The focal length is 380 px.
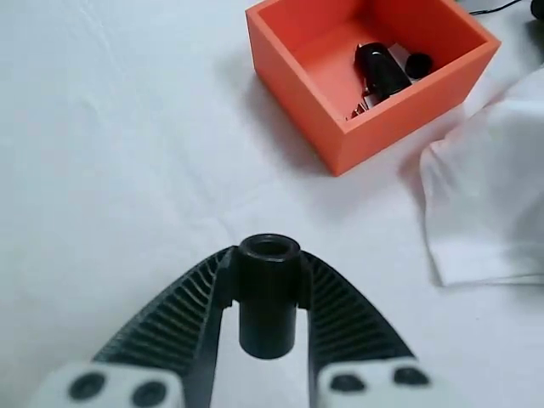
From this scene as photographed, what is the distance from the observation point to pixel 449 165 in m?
0.203

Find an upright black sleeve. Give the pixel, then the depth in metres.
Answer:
(267, 297), 0.125 metres

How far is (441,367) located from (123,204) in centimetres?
19.5

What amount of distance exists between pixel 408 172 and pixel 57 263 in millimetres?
210

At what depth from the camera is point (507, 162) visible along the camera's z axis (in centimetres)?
19.1

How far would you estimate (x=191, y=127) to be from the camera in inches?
9.77

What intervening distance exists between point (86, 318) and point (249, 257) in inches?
5.34

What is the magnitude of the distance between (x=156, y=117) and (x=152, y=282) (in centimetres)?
10.9

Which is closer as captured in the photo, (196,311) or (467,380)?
(196,311)

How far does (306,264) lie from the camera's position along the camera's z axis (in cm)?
12.5

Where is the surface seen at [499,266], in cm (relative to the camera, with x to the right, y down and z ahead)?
(11.5, 3.3, 20.2)

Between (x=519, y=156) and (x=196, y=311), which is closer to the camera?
(x=196, y=311)

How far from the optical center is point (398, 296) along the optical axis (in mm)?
202

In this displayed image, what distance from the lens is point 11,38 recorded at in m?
0.290

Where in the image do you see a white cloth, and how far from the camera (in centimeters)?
(489, 212), 20.2 centimeters

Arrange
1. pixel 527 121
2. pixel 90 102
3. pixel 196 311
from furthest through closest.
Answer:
pixel 90 102
pixel 527 121
pixel 196 311

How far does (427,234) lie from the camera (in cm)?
21.1

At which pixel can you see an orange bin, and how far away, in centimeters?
(341, 135), 18.9 centimeters

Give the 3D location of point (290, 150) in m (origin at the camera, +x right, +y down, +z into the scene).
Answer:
(0.007, -0.033, 0.237)

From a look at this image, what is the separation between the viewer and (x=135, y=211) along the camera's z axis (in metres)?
0.230
